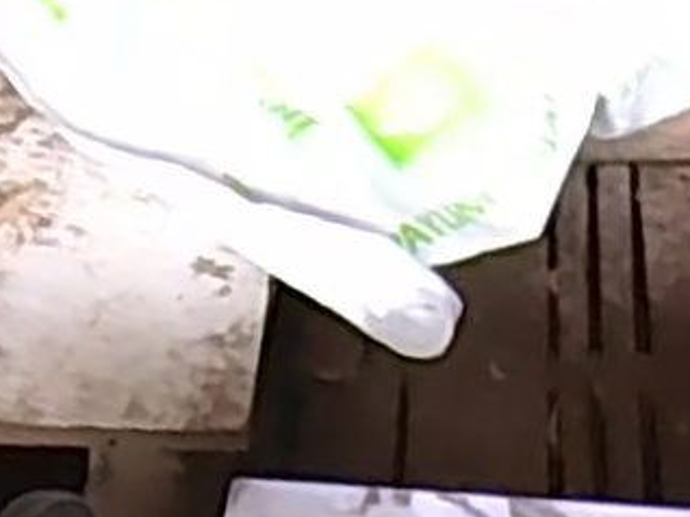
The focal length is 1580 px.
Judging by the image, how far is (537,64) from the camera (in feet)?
3.71

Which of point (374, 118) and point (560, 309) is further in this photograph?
point (560, 309)

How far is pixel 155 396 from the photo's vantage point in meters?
1.10

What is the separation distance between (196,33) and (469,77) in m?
0.20

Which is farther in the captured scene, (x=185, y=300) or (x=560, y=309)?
(x=560, y=309)

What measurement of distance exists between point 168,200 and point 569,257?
37.8 centimetres

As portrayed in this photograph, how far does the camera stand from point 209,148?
1.16m

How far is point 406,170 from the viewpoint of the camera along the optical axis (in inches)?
45.85

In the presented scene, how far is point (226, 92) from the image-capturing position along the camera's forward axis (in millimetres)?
1159

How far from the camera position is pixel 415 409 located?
1.28 m

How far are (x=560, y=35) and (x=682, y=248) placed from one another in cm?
33.3

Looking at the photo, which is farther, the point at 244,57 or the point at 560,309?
the point at 560,309

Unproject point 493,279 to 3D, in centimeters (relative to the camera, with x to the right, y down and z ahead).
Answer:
(12.9, 1.8, 137.3)

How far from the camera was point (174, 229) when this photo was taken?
46.97 inches

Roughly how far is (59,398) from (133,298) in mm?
94

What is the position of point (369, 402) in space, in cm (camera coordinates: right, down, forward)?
(2.0, 11.5, 127.8)

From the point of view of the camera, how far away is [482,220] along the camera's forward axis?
114.2 cm

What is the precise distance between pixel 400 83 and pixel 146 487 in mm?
334

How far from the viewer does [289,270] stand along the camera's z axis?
1.15 m

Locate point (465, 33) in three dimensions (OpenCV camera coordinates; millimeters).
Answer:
(87, -162, 1137)

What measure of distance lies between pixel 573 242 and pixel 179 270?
1.302 feet
